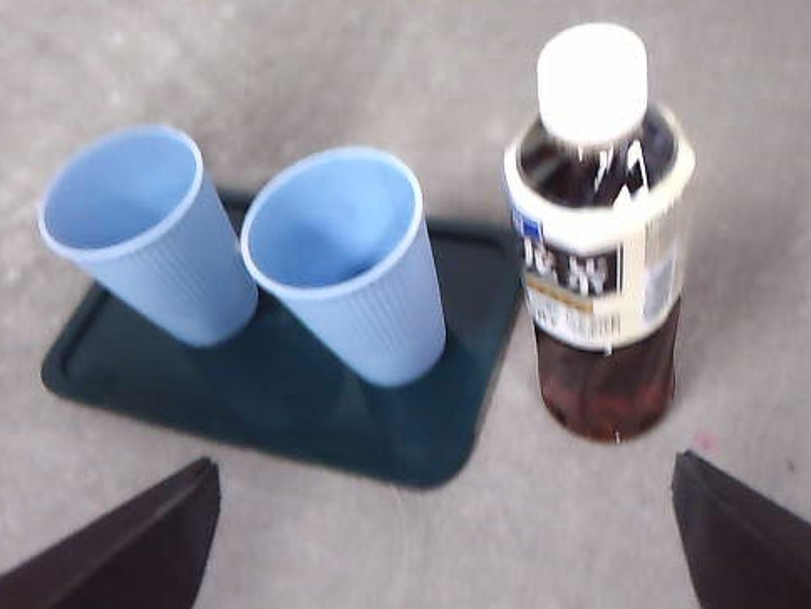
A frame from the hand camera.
How does the cup at (x=133, y=208) compare with the white cap at (x=594, y=64) in distance from the camera? Answer closer or farther. Farther.
Is the tray at (x=270, y=391) too far for the gripper's fingertips, given they can travel 50 centimeters at most? Reply YES or NO. NO.
To reach the cup at (x=133, y=208), does the tray at (x=270, y=391) need to go left or right, judging by the image? Left.
Which way, closer to the camera or farther from it, must the dark tea bottle at (x=597, y=173) be carried to arrive at the tray at (x=270, y=391)? Farther.
To reach the cup at (x=133, y=208), which way would the white cap at (x=594, y=64) need to slide across the image, right or left? Left.
For the tray at (x=270, y=391) to end up at the dark tea bottle at (x=597, y=173), does it shift right or left? Right.
